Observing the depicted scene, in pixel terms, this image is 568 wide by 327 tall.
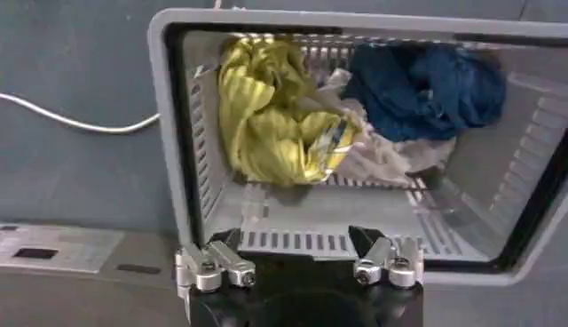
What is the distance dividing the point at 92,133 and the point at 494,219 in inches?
27.60

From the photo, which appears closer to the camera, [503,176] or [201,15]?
[201,15]

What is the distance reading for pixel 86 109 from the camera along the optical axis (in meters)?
0.537

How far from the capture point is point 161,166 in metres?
0.572

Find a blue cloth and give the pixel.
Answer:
(426, 84)

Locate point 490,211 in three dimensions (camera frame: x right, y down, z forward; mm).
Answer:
(311, 66, 440)

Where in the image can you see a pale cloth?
(377, 160)

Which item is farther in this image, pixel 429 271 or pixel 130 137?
pixel 130 137

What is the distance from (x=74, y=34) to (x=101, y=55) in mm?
50

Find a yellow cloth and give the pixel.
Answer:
(267,115)

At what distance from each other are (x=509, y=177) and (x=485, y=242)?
0.101m

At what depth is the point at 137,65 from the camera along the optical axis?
0.505m

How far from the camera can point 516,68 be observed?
15.80 inches

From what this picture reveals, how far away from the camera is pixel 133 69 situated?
507 millimetres

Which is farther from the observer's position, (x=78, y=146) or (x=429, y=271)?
(x=78, y=146)

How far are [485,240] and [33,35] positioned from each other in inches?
31.20

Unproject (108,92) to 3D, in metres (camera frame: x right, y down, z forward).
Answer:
(-0.317, -0.134, 0.524)

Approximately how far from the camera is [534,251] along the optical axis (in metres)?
0.383

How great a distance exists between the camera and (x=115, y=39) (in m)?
0.487

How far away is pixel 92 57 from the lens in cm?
49.9
